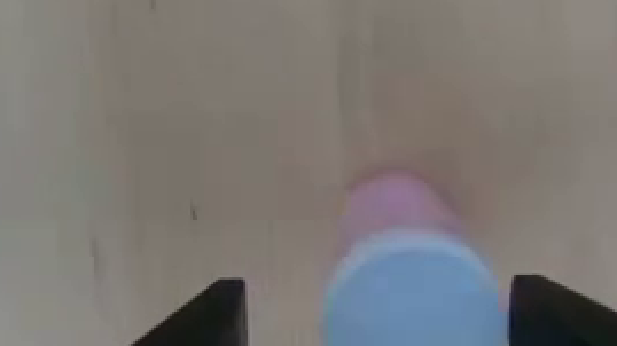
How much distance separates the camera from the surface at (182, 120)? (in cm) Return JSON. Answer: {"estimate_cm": 16.1}
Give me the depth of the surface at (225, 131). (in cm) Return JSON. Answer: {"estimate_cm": 16.1}
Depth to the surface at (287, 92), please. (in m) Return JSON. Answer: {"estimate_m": 0.158}
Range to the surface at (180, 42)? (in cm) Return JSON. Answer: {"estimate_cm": 15.8}
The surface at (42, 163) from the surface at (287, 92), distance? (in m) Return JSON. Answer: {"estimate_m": 0.057}
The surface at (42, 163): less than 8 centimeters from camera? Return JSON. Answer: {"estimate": false}
